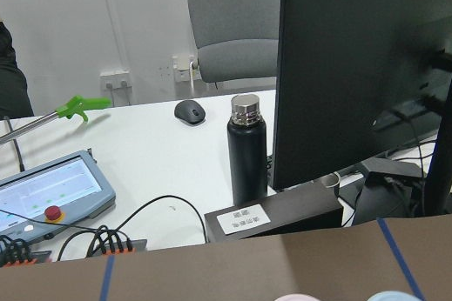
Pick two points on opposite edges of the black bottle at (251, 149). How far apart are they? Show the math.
Actual span ≈ 6.5 cm
Opposite edges: (229, 149), (266, 149)
Span in pixels = 266 - 229 = 37 px
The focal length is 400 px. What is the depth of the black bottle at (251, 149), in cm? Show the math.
Distance = focal length * actual span / span in pixels = 400 * 6.5 / 37 = 70.3 cm
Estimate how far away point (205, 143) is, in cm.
99.4
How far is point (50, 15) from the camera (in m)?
2.122
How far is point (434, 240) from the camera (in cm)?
55.9
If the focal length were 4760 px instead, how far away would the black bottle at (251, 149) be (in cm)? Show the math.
Distance = focal length * actual span / span in pixels = 4760 * 6.5 / 37 = 836.2 cm
